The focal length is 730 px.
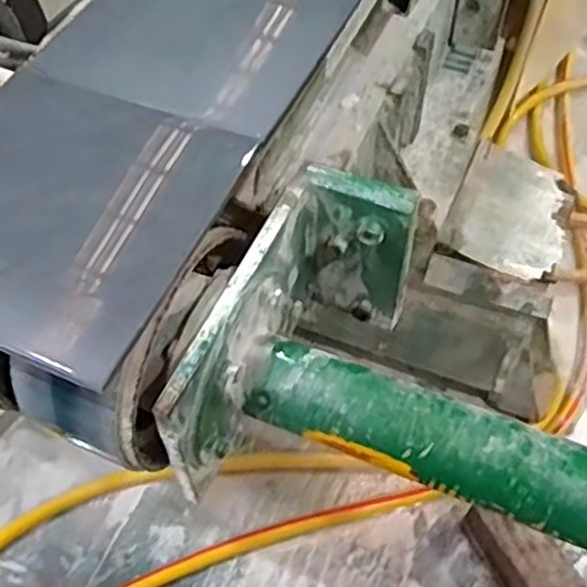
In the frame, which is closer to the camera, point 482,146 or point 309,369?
point 309,369

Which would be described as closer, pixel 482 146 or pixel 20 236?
pixel 20 236

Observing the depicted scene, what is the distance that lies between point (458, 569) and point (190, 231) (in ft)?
2.895

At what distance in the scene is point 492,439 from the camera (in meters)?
0.667

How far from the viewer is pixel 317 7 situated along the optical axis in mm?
923

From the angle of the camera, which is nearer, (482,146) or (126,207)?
(126,207)

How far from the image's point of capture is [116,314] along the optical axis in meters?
0.652

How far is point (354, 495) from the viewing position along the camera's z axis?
1341 millimetres

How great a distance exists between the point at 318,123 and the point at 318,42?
0.131 m

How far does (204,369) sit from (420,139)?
0.746 metres

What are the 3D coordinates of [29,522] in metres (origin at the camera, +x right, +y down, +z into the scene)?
(-0.479, 0.416, 1.293)

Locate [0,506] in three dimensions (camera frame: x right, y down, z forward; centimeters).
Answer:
(-54.2, 39.5, 131.8)

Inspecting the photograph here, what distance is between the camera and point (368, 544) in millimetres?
1298

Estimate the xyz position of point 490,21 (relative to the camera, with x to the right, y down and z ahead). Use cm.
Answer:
(35.1, -48.6, 132.7)

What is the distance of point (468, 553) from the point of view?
4.217ft

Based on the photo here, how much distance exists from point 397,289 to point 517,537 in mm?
595

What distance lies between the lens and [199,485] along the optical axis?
2.488 ft

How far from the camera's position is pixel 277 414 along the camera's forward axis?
72.2 cm

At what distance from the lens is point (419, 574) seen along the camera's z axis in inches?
50.01

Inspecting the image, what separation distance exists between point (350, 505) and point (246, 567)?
0.722 feet

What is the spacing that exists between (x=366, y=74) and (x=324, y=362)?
21.15 inches
